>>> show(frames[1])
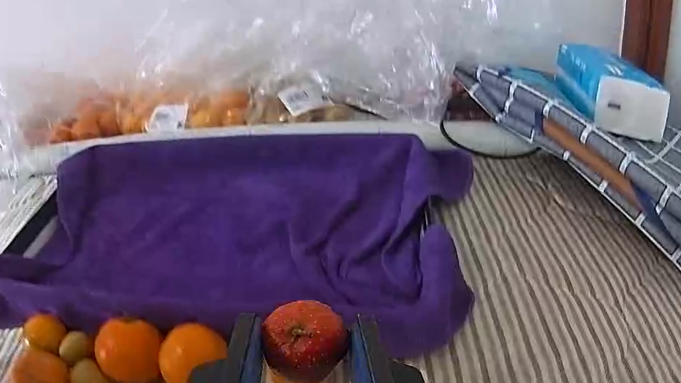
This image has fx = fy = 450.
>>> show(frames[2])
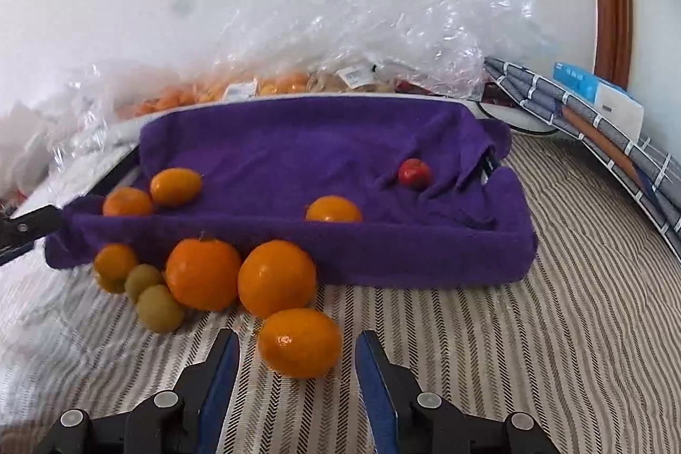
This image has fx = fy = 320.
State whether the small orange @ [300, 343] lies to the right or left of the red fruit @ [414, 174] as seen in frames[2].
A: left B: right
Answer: A: left
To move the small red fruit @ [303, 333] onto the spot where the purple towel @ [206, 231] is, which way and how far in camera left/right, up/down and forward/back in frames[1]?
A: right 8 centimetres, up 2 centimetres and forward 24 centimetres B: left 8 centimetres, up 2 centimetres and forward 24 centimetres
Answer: B: left 8 centimetres, up 2 centimetres and forward 24 centimetres
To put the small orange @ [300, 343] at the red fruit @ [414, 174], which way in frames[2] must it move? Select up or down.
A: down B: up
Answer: B: up
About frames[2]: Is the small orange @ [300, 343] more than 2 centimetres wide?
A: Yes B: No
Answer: A: Yes
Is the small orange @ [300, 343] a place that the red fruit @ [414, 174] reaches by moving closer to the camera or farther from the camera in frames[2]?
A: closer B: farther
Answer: A: closer
